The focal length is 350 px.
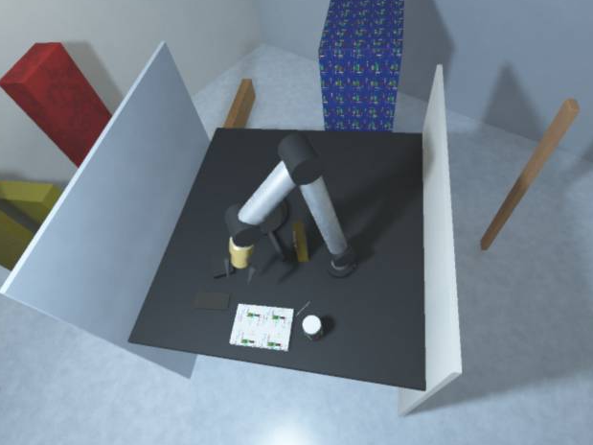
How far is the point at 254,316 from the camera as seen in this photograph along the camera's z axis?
4.504ft

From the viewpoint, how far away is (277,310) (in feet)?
4.513

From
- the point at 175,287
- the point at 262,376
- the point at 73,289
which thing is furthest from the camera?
the point at 262,376

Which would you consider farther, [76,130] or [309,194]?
[76,130]

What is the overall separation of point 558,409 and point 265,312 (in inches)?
65.13

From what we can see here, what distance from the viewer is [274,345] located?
130.3 centimetres

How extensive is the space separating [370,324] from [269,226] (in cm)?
61.0

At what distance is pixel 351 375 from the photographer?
123.1 centimetres

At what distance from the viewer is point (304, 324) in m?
1.238

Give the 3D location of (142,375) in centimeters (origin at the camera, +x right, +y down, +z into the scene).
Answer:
(-95.3, 94.5, 219.1)

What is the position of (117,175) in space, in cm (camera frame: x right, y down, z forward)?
(-70.6, -18.6, 140.0)

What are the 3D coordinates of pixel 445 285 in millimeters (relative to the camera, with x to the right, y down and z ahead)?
(428, 180, 1013)

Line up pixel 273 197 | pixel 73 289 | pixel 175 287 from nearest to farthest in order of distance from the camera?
pixel 273 197 → pixel 73 289 → pixel 175 287

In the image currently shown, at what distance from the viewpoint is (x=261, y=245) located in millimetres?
1568

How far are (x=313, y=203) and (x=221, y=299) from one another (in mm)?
670

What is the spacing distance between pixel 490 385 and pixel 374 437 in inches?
27.47

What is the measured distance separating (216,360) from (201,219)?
995mm

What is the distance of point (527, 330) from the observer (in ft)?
6.711

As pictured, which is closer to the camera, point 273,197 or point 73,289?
point 273,197

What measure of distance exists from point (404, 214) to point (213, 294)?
890mm

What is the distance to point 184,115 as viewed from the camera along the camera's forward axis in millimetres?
1849

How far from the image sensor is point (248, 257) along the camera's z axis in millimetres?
1126

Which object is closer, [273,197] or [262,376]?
[273,197]
